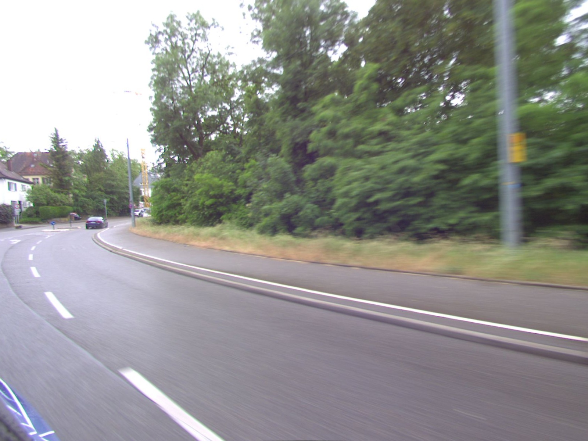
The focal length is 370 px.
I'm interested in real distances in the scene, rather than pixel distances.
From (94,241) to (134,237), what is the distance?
9.41 ft

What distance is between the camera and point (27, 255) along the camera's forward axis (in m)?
17.9

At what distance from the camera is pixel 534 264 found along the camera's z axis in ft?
22.6

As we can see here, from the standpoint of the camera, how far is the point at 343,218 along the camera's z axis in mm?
15480

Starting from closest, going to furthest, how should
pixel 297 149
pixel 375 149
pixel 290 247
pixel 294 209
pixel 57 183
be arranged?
pixel 375 149
pixel 290 247
pixel 294 209
pixel 297 149
pixel 57 183

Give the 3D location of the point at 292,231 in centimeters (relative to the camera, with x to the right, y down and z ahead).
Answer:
(-5, 51, 1708)

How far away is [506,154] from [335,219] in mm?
7639

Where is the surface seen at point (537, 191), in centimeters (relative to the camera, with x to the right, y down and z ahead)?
(562, -65, 826)

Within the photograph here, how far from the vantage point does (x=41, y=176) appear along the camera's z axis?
248 ft

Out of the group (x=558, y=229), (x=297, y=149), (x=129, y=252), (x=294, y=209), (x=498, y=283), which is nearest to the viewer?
(x=498, y=283)

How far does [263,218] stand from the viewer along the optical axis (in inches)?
800

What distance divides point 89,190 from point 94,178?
12.5 feet

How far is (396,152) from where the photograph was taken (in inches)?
448

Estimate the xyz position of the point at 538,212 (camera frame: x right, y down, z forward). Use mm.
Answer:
(6461, -211, 9449)

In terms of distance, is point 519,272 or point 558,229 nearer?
point 519,272

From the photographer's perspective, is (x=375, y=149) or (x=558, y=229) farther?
(x=375, y=149)

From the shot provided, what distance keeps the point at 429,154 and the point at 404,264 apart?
14.4ft

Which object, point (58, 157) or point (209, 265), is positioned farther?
point (58, 157)

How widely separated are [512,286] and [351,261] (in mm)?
4175

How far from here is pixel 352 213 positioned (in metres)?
12.6

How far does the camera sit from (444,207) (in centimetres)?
1028

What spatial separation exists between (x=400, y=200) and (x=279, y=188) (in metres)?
6.77

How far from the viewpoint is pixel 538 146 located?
9.05m
